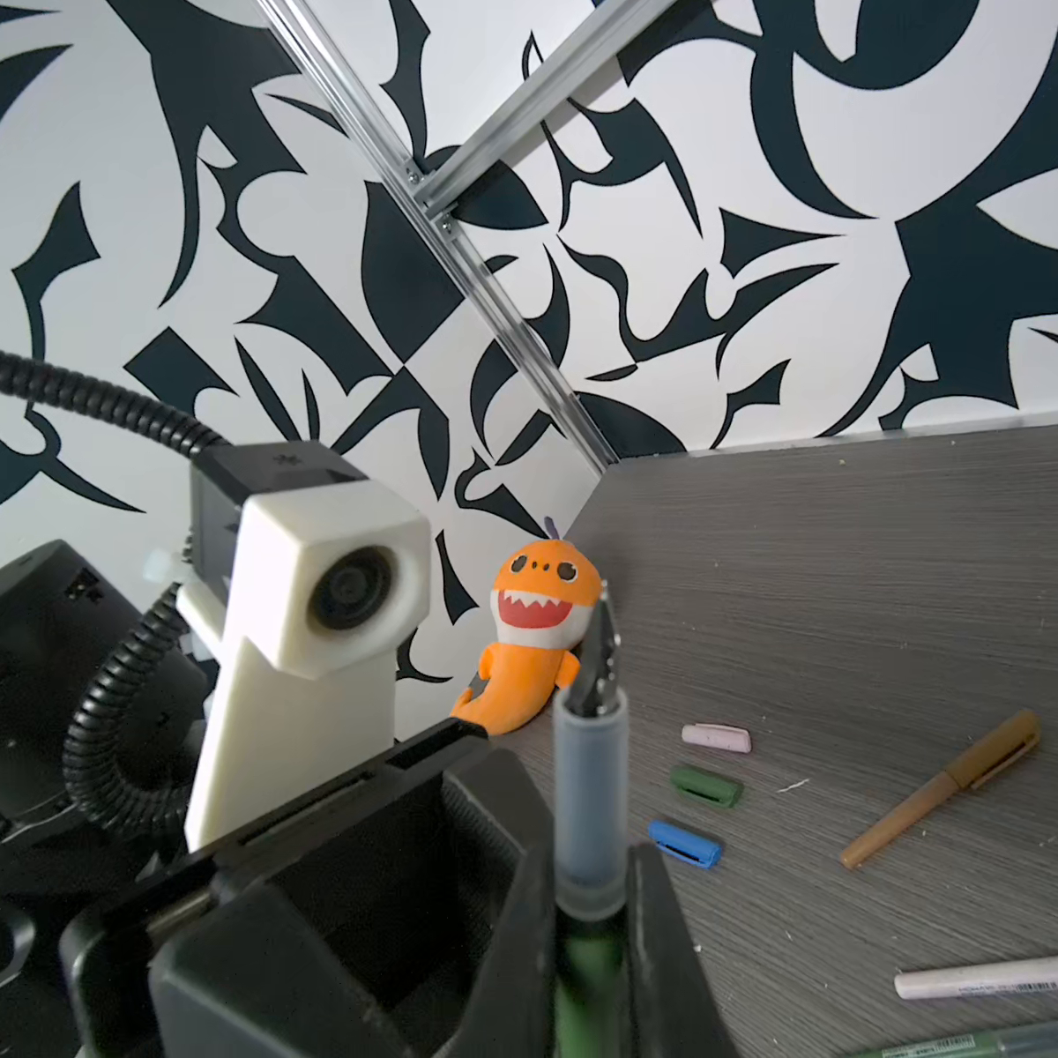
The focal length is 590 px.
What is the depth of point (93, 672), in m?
0.166
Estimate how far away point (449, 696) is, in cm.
79.2
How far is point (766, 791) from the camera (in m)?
0.420
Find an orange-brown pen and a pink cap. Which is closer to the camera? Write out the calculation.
Orange-brown pen: at (1012, 736), depth ≈ 34.3 cm
Pink cap: at (718, 736), depth ≈ 46.1 cm
Comparison: 34.3 < 46.1
Answer: orange-brown pen
